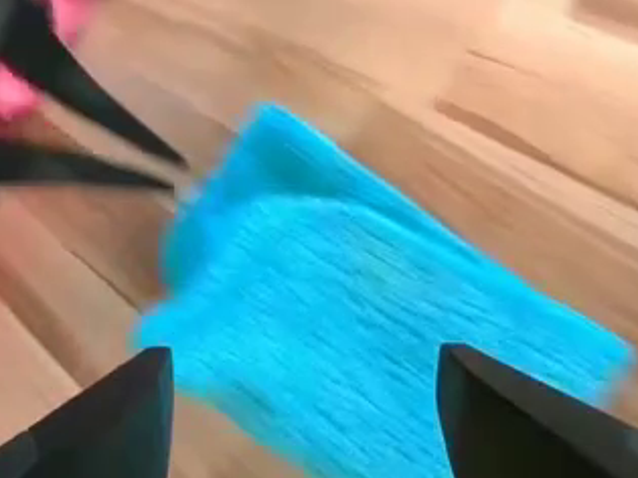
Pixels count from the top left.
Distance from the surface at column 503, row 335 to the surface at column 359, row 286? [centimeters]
4.7cm.
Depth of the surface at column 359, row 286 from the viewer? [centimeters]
22.2cm.
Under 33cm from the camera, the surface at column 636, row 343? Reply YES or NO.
YES.
